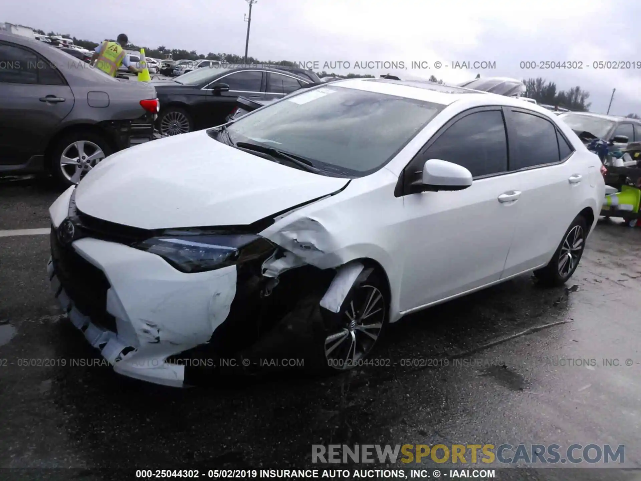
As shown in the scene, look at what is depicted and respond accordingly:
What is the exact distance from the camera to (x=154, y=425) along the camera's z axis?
271 cm

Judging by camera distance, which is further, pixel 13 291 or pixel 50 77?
pixel 50 77

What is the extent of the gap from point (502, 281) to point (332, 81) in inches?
83.0

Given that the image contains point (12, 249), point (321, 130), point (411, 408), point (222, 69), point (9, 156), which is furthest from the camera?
point (222, 69)

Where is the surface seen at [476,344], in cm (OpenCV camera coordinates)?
(108, 72, 396)

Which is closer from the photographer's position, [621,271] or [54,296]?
[54,296]

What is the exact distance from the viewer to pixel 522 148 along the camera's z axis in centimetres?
427

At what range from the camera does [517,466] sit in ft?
9.32

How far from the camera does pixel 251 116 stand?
14.4 feet

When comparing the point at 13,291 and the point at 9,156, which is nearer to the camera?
the point at 13,291

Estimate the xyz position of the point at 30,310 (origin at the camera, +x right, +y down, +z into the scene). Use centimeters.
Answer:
(-181, 44, 360)

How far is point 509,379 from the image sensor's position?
3.59m

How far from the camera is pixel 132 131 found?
6.47 m

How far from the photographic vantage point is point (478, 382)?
3.50m

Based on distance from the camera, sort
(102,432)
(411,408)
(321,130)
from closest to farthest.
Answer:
(102,432), (411,408), (321,130)

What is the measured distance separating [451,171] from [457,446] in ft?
4.80

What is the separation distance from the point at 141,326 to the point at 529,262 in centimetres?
312

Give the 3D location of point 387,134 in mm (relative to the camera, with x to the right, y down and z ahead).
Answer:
(415, -662, 3576)

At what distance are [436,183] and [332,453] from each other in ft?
5.05

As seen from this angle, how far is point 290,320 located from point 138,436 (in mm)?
887

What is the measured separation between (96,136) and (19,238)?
1.86 meters

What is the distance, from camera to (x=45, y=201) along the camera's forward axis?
6.01 meters

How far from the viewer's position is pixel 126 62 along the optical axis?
33.7 feet
